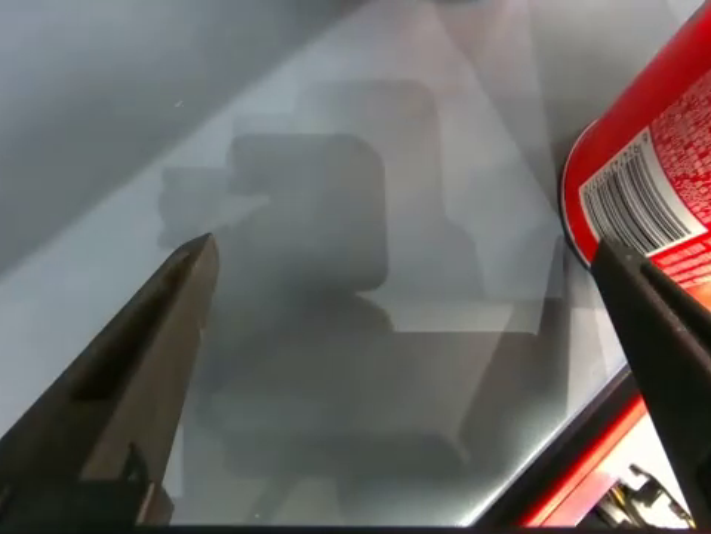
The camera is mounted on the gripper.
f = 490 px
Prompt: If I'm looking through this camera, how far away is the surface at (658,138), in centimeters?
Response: 10.2

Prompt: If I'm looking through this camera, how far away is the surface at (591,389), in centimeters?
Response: 13.0

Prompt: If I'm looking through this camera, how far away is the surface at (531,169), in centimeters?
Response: 14.7

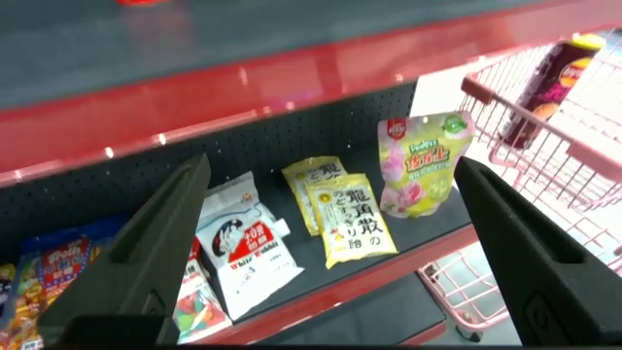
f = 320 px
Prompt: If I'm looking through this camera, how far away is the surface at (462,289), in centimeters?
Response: 102.9

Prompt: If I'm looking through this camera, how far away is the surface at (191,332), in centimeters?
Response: 48.0

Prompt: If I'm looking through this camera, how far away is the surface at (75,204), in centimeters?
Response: 57.5

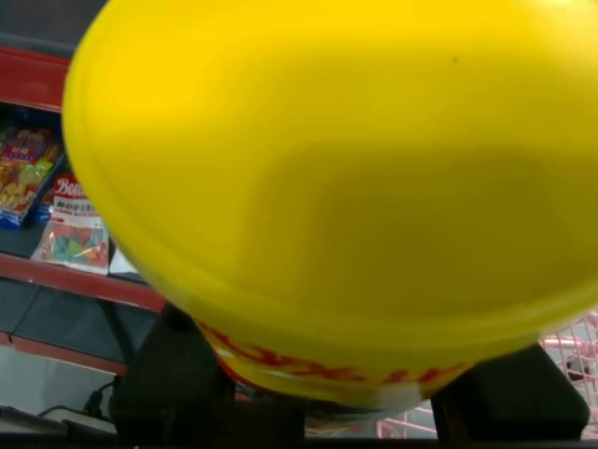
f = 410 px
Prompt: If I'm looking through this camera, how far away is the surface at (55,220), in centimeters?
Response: 66.2

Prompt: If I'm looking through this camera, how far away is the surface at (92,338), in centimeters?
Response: 97.6

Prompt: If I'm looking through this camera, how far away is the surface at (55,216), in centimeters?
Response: 66.4

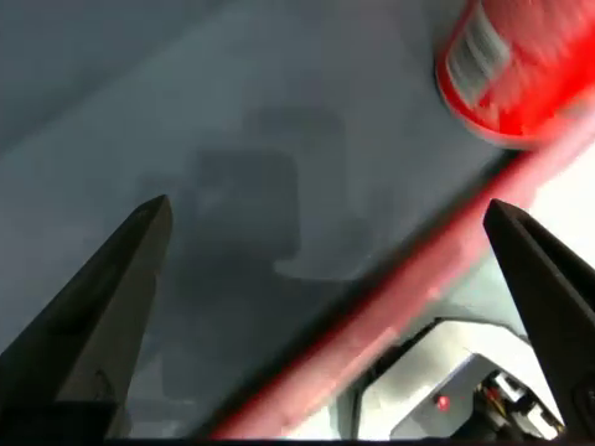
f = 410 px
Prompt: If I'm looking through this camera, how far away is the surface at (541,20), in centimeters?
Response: 12.5

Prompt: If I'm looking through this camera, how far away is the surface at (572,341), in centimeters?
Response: 8.7

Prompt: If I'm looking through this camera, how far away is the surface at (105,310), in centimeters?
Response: 8.4

